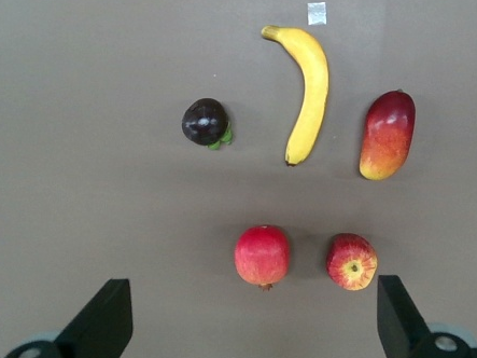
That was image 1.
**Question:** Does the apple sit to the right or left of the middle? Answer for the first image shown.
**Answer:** right

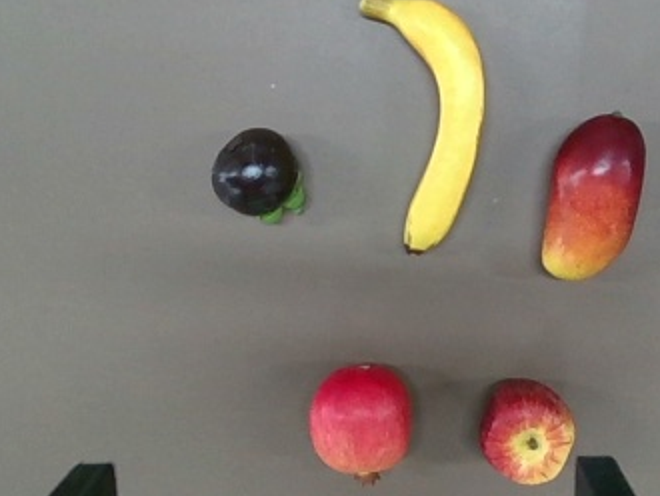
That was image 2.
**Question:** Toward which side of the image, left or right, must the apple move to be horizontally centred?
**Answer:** left

